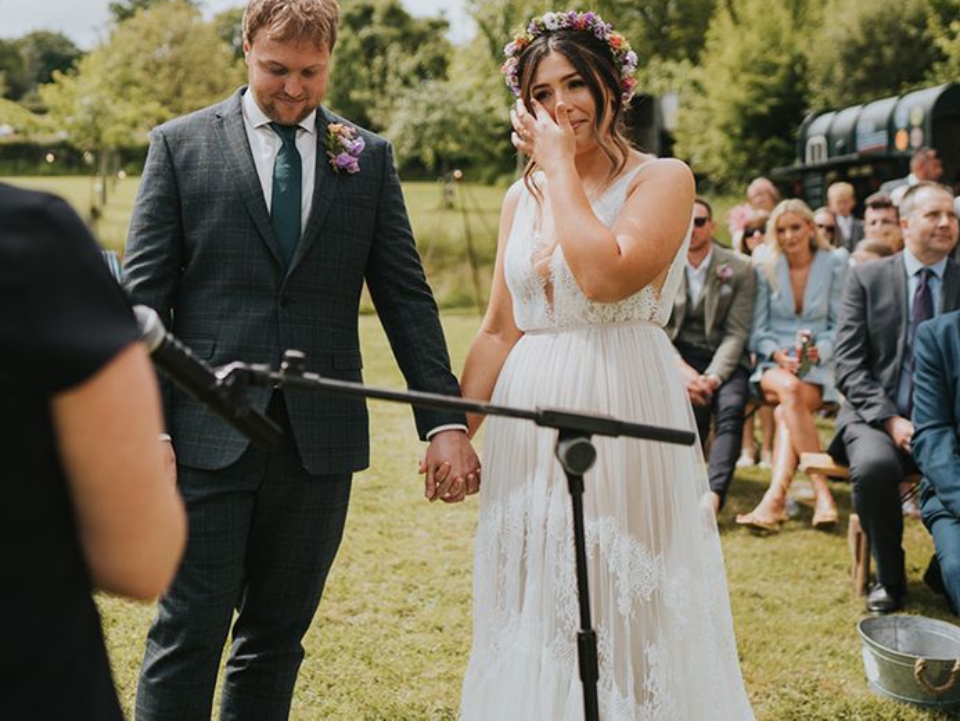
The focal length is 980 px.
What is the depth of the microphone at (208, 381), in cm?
142.8
